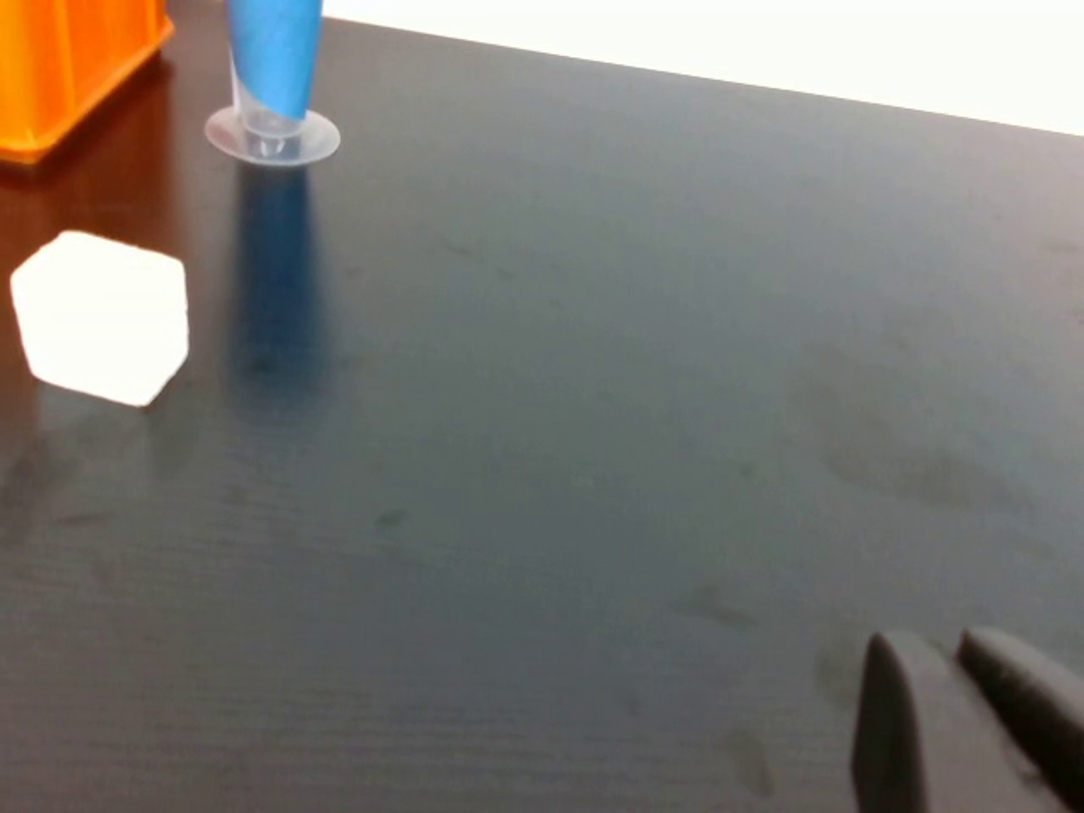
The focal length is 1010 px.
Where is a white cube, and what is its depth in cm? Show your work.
Position in the image: (99, 304)
Edge pixels: (79, 390), (118, 243)
Size in the image = sqrt((118 - 79)^2 + (390 - 243)^2) = 152 px
Actual size ≈ 4.2 cm
Distance from the camera = focal length * actual size / size in the image = 1010 * 4.2 / 152 = 27.9 cm
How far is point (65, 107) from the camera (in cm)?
38.0
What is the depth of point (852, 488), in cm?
30.5
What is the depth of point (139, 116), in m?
0.42
